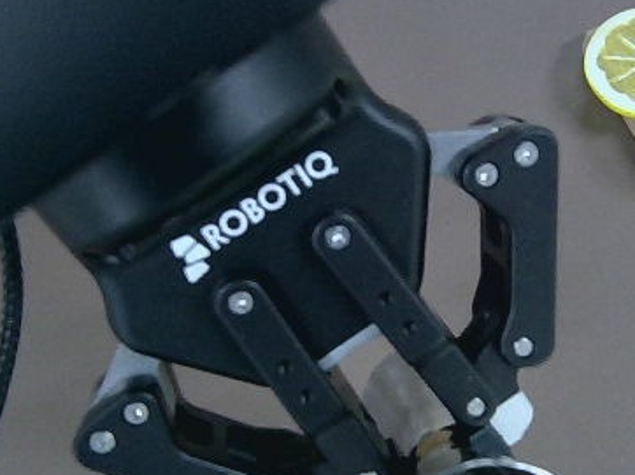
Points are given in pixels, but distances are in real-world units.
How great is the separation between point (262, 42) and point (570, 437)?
0.29 metres

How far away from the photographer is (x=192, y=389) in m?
0.38

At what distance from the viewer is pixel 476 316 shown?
19.9 centimetres

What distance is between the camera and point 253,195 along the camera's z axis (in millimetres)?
168

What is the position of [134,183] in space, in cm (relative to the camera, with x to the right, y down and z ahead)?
(-3.5, -1.0, 16.2)

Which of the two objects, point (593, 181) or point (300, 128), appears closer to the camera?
point (300, 128)

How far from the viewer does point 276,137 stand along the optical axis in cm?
15.9

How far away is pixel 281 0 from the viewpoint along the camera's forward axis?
85 mm

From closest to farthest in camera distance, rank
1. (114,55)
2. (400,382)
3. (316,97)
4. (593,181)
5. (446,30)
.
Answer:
(114,55) < (316,97) < (400,382) < (593,181) < (446,30)

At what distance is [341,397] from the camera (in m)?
0.18

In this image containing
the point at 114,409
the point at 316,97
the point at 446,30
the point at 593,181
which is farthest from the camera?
the point at 446,30

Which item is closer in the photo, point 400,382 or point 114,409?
point 114,409

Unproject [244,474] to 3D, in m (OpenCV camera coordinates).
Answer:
(-0.017, 0.054, 0.187)

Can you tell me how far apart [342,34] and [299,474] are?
11.43 inches

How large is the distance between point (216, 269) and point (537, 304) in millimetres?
73

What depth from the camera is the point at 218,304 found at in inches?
6.71

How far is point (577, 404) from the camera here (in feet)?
1.12

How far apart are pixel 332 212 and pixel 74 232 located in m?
0.05

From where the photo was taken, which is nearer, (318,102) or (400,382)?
(318,102)

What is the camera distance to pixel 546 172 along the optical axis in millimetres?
175

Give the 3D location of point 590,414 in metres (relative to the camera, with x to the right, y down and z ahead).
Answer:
(0.118, 0.077, 0.340)

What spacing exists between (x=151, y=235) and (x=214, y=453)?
55mm

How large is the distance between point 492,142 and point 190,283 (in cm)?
7.1
